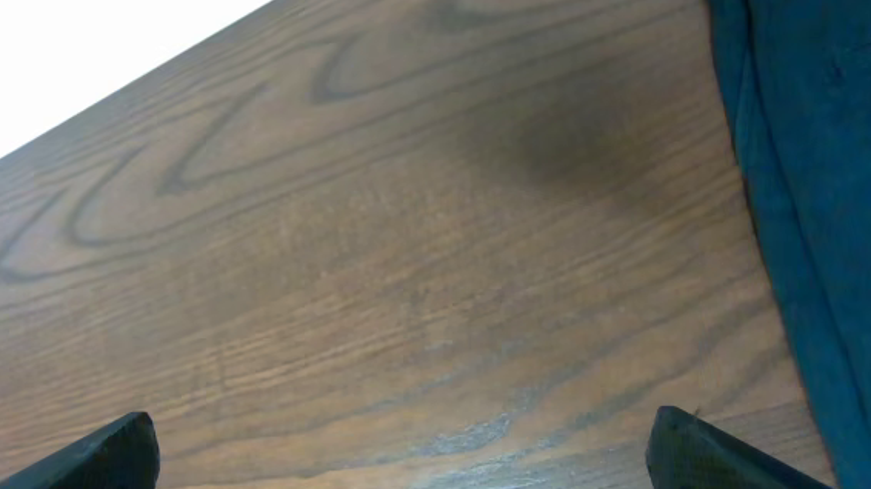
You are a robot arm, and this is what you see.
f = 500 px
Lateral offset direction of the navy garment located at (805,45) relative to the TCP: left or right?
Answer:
Right
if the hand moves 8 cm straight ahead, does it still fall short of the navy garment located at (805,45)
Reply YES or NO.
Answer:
YES
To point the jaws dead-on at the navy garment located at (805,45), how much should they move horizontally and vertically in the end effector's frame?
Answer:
19.0 cm to the right / 7.0 cm up
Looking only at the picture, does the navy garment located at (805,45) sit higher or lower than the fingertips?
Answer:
Higher
